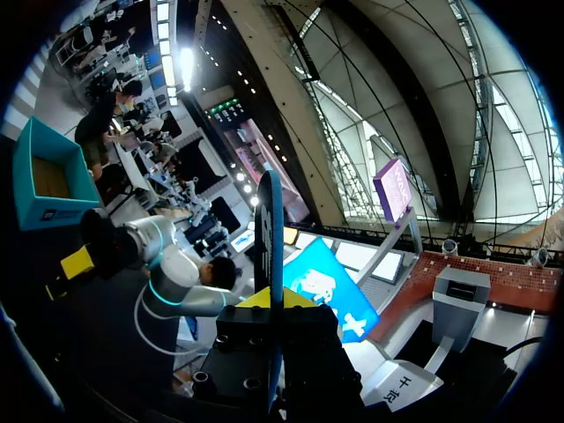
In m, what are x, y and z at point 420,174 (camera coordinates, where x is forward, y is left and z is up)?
(3.329, -3.240, 0.967)

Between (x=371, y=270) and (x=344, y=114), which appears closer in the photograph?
(x=371, y=270)

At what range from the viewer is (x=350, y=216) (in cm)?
602.4

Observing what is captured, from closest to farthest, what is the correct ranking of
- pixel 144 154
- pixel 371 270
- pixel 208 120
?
pixel 371 270 → pixel 144 154 → pixel 208 120

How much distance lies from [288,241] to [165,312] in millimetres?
5279

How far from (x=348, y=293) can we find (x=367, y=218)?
4347mm

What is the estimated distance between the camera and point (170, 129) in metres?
4.873

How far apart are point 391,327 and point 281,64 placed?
21.345ft

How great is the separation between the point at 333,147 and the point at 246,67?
3.927 m

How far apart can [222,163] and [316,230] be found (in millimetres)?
3823

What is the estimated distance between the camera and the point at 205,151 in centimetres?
553.4

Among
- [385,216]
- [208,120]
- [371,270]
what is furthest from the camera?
[208,120]

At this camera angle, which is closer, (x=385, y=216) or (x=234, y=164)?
(x=385, y=216)

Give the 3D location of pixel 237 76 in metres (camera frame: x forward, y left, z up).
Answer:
(4.991, 1.476, 4.823)

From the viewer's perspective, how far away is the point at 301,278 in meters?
1.350

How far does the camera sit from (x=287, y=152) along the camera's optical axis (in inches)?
238.74

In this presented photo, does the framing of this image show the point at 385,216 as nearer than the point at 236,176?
Yes

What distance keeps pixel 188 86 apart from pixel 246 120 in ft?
8.389

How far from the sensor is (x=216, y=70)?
483.4 cm

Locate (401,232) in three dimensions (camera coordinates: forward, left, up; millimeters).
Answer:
(2038, -1563, -210)

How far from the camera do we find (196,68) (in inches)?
173.79

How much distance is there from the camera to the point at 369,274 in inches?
72.03

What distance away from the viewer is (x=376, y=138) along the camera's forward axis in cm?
390.3
